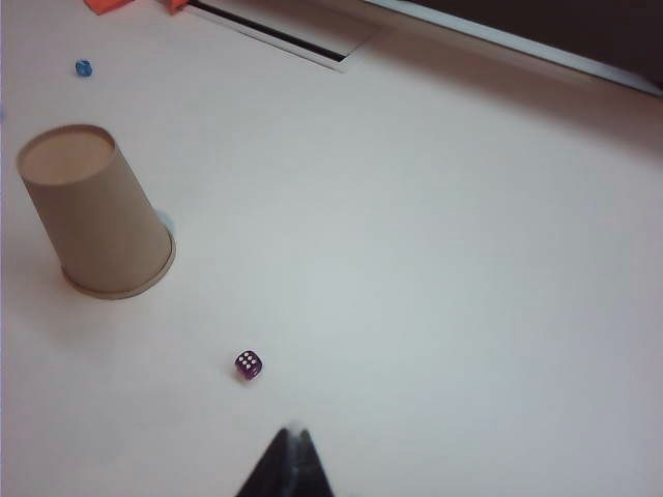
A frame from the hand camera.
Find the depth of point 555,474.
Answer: Estimated at 0.258m.
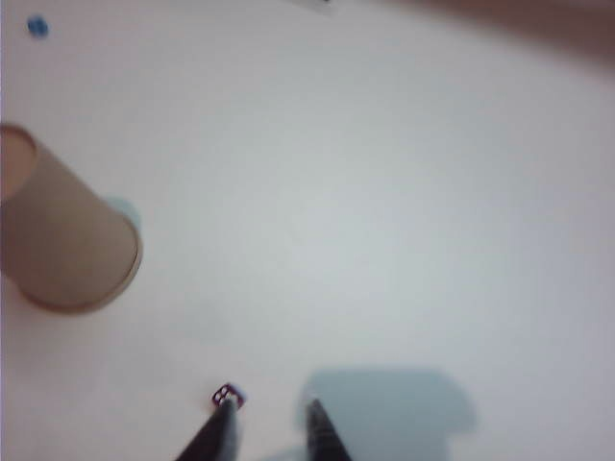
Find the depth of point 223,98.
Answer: Estimated at 0.344m.
